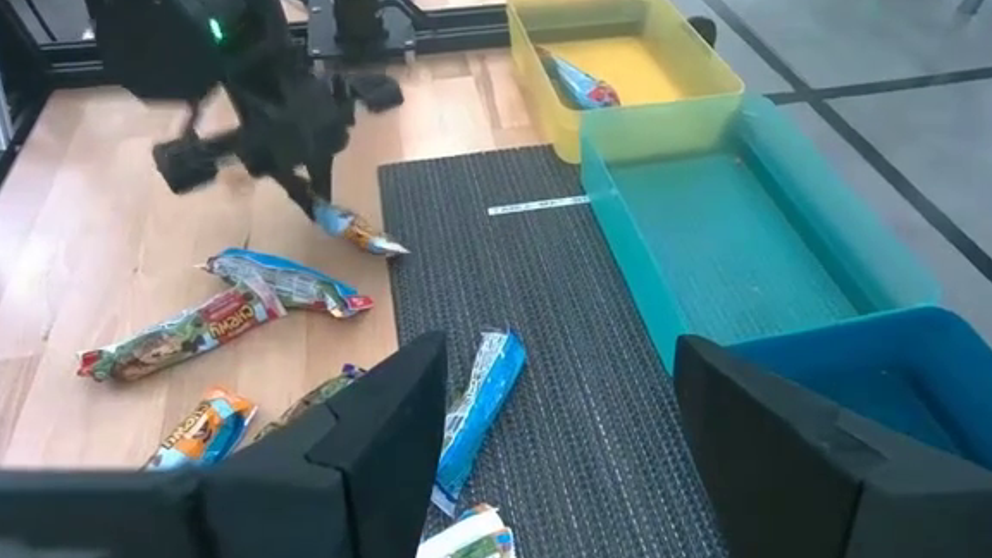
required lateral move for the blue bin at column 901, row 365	Right.
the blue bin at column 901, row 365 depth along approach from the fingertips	25 cm.
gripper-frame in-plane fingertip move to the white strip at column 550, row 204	3 cm right / 7 cm down.
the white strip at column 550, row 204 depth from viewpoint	52 cm.
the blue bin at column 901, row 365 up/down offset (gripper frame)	15 cm down.
